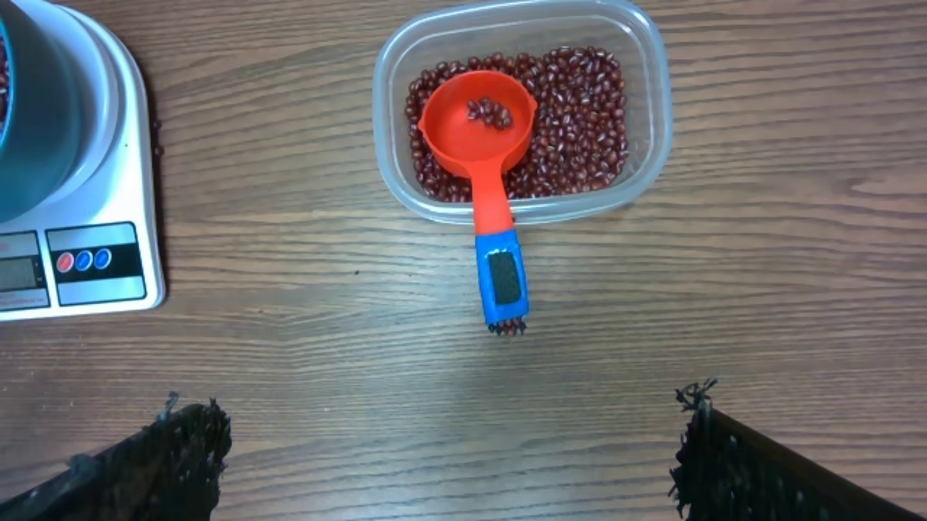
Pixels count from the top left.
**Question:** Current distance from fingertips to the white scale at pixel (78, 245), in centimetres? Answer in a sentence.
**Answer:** Right now, the white scale at pixel (78, 245) is 35.7 centimetres from the gripper tips.

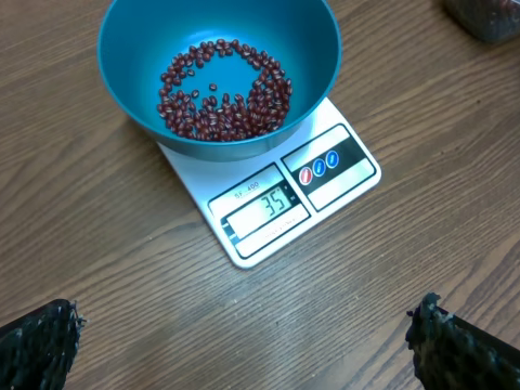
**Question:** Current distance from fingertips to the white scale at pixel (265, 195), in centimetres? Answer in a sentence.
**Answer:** Right now, the white scale at pixel (265, 195) is 20.1 centimetres from the gripper tips.

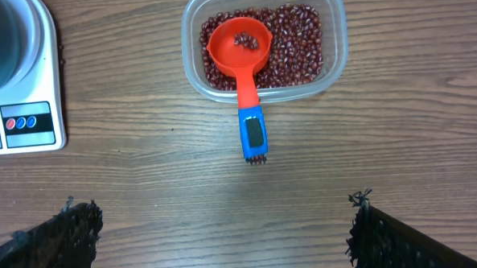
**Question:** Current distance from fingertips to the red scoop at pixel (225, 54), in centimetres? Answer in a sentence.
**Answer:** Right now, the red scoop at pixel (225, 54) is 22.6 centimetres from the gripper tips.

